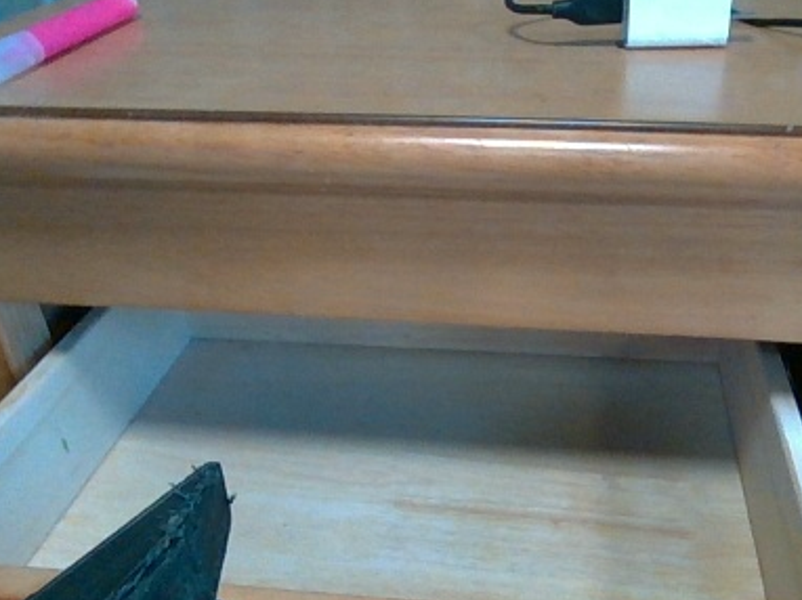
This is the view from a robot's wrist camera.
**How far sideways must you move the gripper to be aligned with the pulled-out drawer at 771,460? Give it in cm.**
Right by 11.6 cm

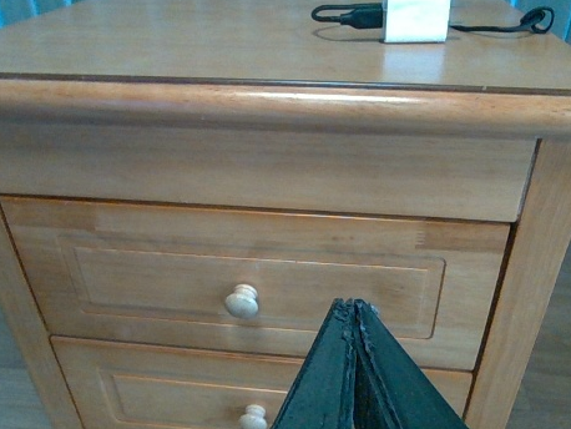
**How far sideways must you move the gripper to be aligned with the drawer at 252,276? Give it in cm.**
Left by 4.2 cm

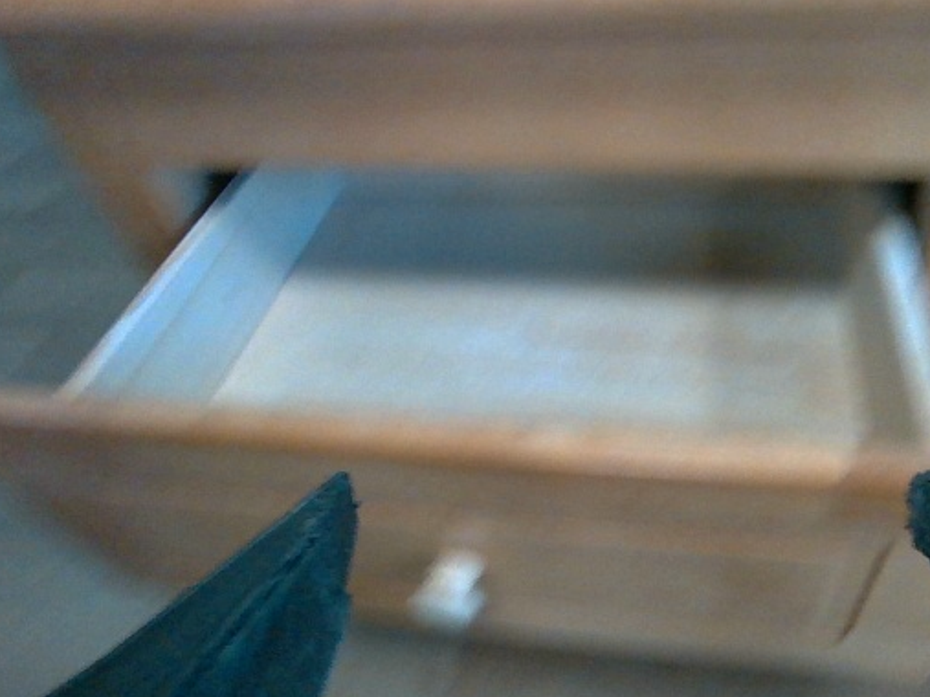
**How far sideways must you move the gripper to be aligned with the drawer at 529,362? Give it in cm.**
Left by 2.9 cm

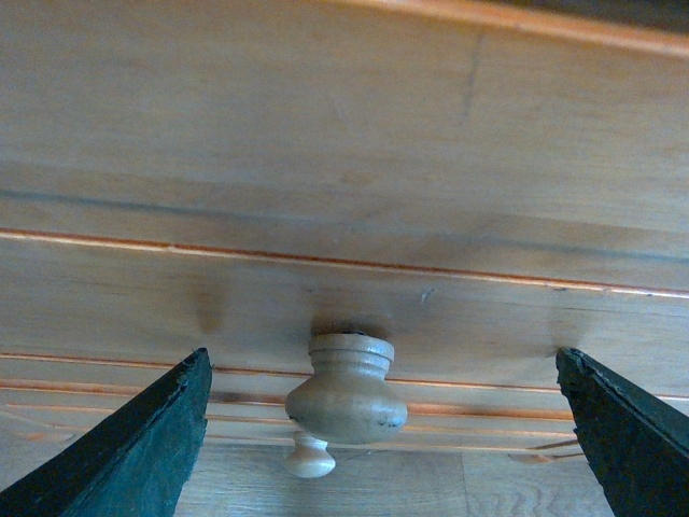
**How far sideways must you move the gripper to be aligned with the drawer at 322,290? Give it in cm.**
Left by 1.2 cm

